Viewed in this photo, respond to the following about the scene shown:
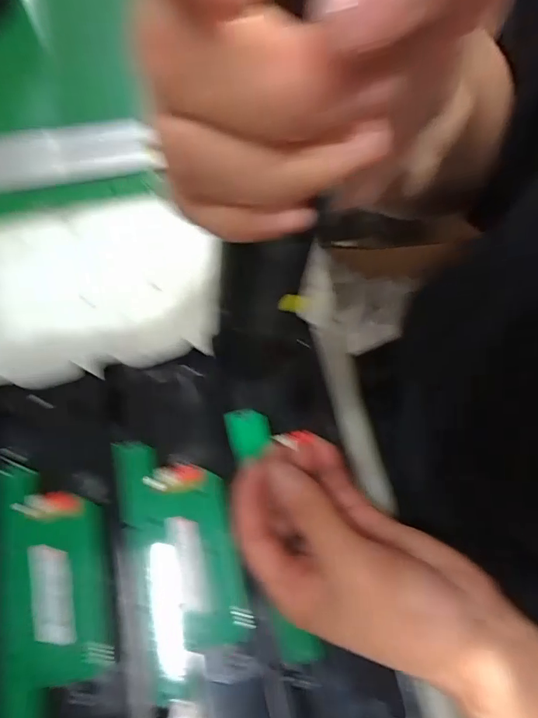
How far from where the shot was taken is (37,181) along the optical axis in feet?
1.197

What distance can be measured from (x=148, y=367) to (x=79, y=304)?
0.069m

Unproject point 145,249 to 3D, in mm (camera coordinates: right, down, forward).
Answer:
(-87, -69, 322)

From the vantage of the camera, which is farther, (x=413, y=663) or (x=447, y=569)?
(x=447, y=569)

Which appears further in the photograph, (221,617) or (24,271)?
(24,271)

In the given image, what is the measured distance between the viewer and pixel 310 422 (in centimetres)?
28.7

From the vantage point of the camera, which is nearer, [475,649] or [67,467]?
[475,649]

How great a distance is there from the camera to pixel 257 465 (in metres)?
0.199

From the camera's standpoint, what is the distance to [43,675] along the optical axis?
0.195 metres

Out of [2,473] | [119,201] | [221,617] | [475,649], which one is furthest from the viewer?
[119,201]

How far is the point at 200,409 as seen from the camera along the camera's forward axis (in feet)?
0.936

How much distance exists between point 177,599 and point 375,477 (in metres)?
0.136

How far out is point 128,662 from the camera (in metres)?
0.206

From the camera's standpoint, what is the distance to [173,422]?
28.1cm

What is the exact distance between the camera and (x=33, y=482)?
0.804 ft

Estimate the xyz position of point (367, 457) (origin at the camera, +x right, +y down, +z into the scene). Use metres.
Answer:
(0.059, 0.064, 0.276)

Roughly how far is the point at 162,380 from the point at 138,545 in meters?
0.104

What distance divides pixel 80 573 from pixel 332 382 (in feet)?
0.625

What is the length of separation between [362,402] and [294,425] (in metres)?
0.047

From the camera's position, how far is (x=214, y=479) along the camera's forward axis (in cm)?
24.9

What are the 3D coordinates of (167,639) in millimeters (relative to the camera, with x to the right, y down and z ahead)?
(-54, 147, 208)

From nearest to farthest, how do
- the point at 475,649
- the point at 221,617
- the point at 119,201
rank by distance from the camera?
the point at 475,649
the point at 221,617
the point at 119,201

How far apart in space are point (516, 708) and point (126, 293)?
30.2cm
